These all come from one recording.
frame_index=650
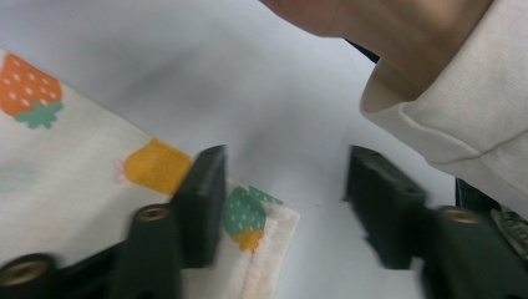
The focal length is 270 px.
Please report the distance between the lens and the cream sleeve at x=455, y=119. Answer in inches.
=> Approximately 4.4 inches.
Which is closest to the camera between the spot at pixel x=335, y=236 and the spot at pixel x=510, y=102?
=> The spot at pixel x=510, y=102, I think.
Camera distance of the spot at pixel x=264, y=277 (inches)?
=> It's 5.1 inches away.
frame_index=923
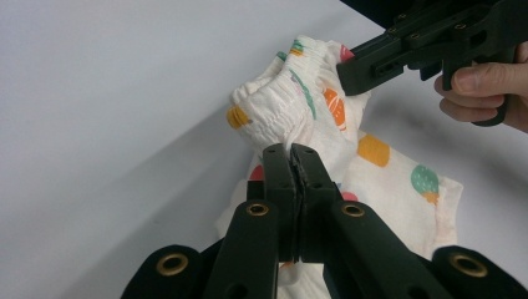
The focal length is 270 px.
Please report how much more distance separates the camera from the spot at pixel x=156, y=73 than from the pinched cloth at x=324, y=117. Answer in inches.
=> It's 1.9 inches farther away.
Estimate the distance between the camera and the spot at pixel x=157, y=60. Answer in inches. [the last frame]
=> Approximately 8.2 inches.
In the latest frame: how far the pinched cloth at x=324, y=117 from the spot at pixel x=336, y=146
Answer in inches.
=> Best guess: 0.7 inches.
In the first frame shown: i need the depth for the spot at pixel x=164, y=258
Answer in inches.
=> Its depth is about 2.1 inches.
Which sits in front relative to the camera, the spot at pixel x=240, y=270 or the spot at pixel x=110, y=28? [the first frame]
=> The spot at pixel x=240, y=270 is closer.
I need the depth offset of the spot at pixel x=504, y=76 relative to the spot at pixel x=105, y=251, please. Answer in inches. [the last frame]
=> It's 2.0 inches farther away.
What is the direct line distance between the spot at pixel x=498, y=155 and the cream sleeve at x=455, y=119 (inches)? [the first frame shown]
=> 1.0 inches or so.
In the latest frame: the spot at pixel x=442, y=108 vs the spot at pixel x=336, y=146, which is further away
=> The spot at pixel x=442, y=108 sits farther back.
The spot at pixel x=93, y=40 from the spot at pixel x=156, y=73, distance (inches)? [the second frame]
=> ~2.2 inches
